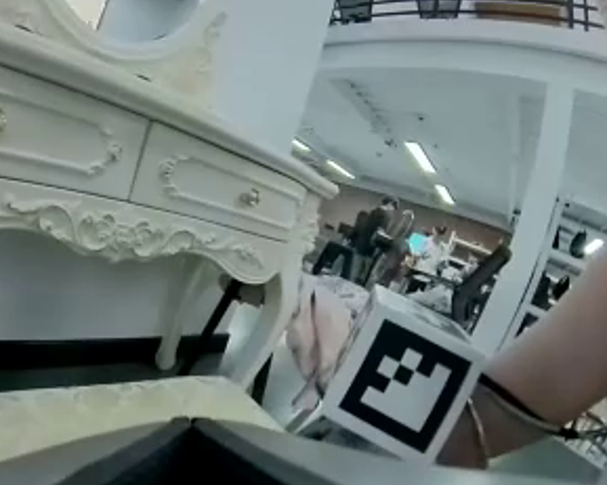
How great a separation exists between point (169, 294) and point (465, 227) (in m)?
6.239

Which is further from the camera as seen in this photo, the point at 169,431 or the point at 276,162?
the point at 276,162

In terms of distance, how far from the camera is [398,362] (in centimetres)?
15.8

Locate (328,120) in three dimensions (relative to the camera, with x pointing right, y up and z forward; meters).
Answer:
(0.424, 1.762, 4.693)

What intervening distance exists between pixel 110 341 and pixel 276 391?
57.0 cm

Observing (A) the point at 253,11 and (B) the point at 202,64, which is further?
(A) the point at 253,11

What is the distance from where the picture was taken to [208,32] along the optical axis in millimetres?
784

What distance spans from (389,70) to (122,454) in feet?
11.495

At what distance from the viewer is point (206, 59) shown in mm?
805

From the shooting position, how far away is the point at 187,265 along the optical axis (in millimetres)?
980

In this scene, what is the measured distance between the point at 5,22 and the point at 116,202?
0.516m

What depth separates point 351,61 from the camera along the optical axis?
3099mm

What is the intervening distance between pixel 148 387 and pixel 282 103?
105.6cm

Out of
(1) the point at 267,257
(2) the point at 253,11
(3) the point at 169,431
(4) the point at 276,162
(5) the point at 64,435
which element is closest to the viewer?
(3) the point at 169,431

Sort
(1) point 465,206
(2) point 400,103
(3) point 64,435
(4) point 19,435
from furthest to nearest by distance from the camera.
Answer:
1. (1) point 465,206
2. (2) point 400,103
3. (3) point 64,435
4. (4) point 19,435

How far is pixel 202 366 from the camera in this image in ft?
3.763

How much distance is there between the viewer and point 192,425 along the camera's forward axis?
0.093 metres

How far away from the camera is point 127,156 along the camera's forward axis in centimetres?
36.6

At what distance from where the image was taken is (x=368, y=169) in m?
5.740

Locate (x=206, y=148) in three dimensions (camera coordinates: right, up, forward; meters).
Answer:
(-0.139, 0.146, 0.458)

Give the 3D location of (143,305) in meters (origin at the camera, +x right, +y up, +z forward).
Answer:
(-0.509, -0.209, 0.928)

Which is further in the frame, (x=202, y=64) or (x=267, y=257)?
(x=202, y=64)

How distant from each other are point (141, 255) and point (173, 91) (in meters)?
0.543
